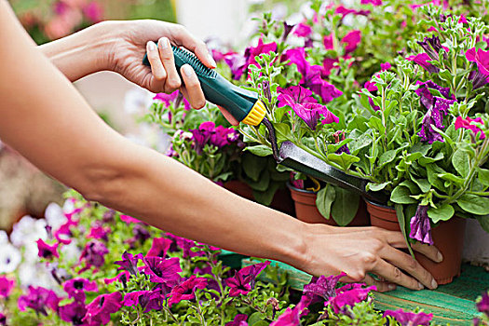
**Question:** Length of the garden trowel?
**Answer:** 320 millimeters

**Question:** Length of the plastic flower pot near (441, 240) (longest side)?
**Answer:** 126 millimeters

